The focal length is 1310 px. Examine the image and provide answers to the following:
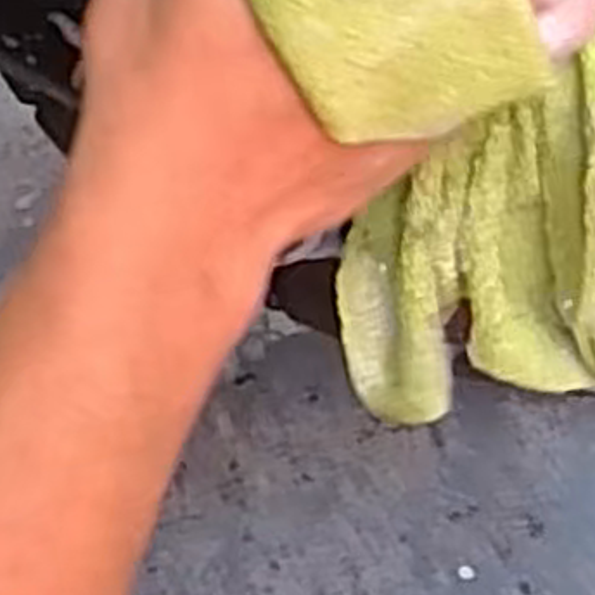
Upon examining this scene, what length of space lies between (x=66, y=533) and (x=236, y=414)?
1.455ft

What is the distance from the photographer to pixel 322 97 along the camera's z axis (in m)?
0.304

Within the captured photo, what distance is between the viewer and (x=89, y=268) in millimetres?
308

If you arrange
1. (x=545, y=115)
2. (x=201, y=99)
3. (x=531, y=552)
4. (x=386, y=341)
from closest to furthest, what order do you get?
1. (x=201, y=99)
2. (x=545, y=115)
3. (x=386, y=341)
4. (x=531, y=552)

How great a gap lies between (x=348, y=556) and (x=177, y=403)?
39.8 cm

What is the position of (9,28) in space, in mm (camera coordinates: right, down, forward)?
(-85, -79, 383)

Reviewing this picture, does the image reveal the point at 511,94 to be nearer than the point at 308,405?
Yes

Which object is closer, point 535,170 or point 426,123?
point 426,123

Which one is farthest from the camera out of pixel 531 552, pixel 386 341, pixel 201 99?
pixel 531 552

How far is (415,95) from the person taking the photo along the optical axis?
0.320m

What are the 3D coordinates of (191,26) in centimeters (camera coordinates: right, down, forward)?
(-2.5, -6.3, 30.4)

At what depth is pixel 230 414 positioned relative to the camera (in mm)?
741

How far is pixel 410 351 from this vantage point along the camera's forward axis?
0.403m

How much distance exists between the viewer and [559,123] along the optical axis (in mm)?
373

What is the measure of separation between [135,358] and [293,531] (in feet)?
1.353

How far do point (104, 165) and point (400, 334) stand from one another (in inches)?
4.98

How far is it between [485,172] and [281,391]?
39.0 cm

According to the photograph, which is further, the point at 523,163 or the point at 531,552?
the point at 531,552

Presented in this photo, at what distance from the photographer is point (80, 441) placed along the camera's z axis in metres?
0.300

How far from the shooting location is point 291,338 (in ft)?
2.538

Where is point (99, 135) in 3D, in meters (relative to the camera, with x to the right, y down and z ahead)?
(-0.047, -0.039, 0.314)

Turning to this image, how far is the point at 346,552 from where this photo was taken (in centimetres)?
70.0

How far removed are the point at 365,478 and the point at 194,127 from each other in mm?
444
